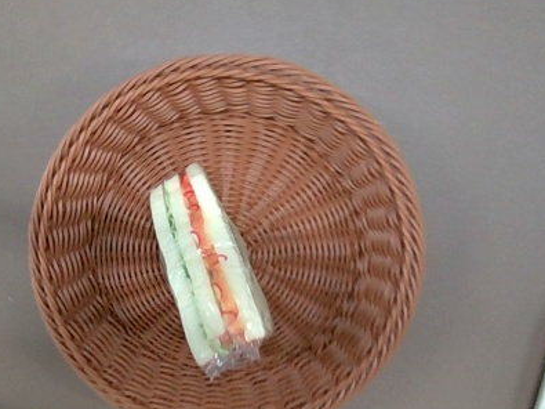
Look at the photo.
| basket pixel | 345,260 |
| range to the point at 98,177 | 0.412 m |
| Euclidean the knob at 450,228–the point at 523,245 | knob not visible |
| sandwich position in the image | 207,272 |
